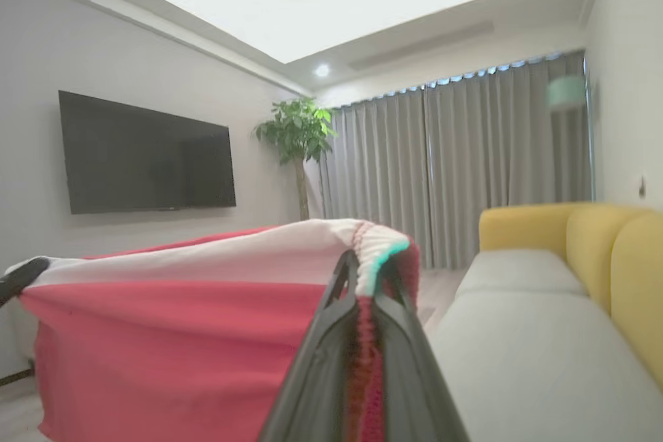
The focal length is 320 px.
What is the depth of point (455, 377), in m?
0.73
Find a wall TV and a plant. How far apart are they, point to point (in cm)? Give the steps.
Wall TV: pixel (147, 161), depth ≈ 222.2 cm
Plant: pixel (296, 136), depth ≈ 326.4 cm
Gap in the image plane ≈ 96.2 cm
Depth gap = 326.4 - 222.2 = 104.2 cm
Straight-line distance = √(gap in the image plane² + depth gap²) = √(96.2² + 104.2²) = 141.8 cm
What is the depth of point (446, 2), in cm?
257.0
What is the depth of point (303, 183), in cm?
358.8
